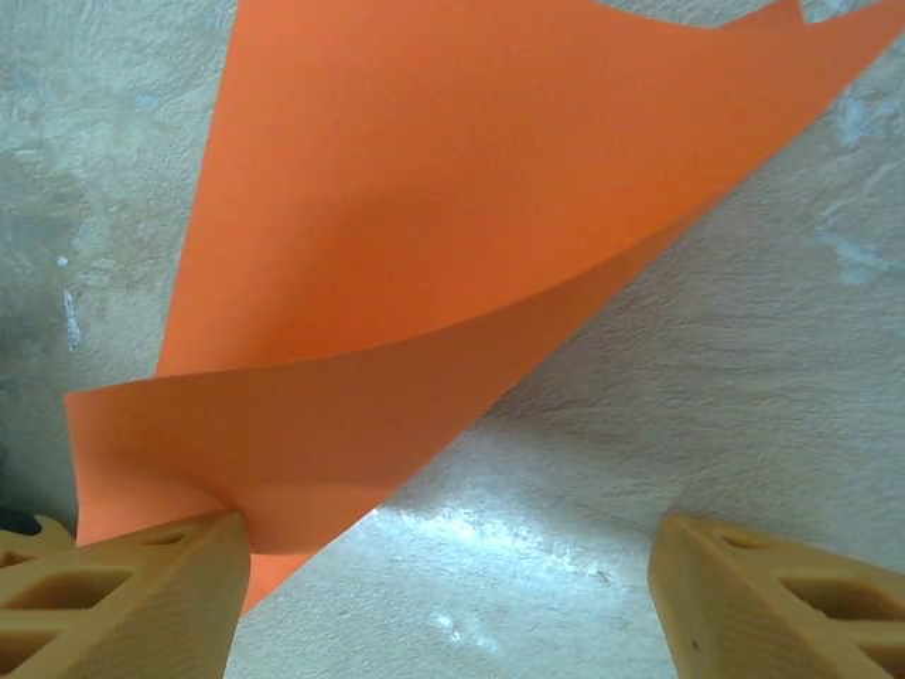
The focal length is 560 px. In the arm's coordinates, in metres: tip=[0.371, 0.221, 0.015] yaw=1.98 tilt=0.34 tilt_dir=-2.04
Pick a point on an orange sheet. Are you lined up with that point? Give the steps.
Orange sheet: pixel (439, 177)
Going straight down, the gripper lands at: (461, 518)
Error right in the picture: about -0.003 m
Error up in the picture: about 0.058 m
Picture right, in the arm's axes = (cos(yaw), sin(yaw)) = (cos(1.98), sin(1.98)) = (-0.398, 0.917)
Picture up, in the arm's axes = (-sin(yaw), cos(yaw)) = (-0.917, -0.398)
Move = error right * picture right + error up * picture up = -0.003 * (-0.398, 0.917) + 0.058 * (-0.917, -0.398) = (-0.052, -0.026) m
Target = tip + move = (0.371, 0.221) + (-0.052, -0.026) = (0.319, 0.195) m
Length of the move = sqrt((-0.052)^2 + (-0.026)^2) = 0.058 m
Lined up (within 0.02 m)? 0.058 >= 0.02, so no
